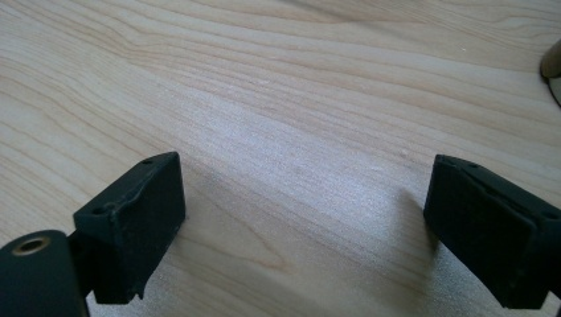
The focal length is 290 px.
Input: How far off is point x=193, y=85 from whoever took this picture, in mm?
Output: 125 mm
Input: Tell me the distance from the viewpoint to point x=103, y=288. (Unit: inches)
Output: 2.4 in
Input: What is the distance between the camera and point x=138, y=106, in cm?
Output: 12.0 cm
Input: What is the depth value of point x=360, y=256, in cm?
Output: 9.3 cm
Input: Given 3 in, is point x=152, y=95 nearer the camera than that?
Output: no
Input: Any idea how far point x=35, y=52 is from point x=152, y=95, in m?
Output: 0.066 m
